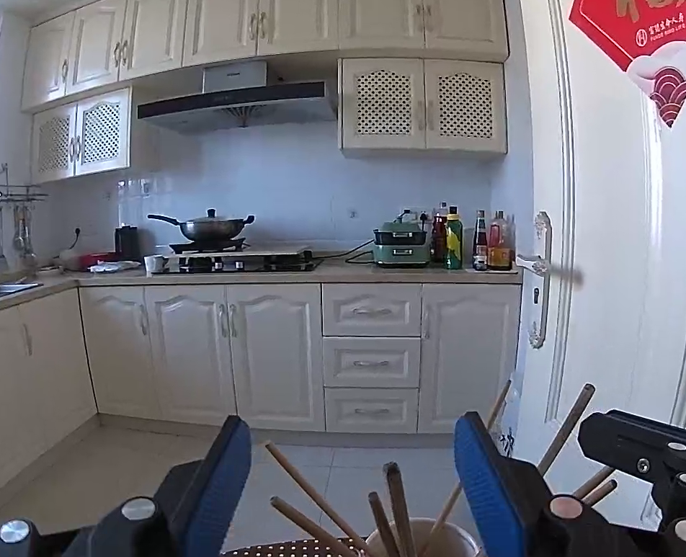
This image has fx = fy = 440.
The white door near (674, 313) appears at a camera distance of 0.40m.
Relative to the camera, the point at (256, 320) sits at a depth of 1.79m.
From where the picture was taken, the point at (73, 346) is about 1.80m away.
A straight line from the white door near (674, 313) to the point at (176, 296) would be 1.77m long.
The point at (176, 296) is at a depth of 1.81m.
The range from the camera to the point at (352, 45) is 1.74m.
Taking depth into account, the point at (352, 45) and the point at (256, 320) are 1.24m apart.
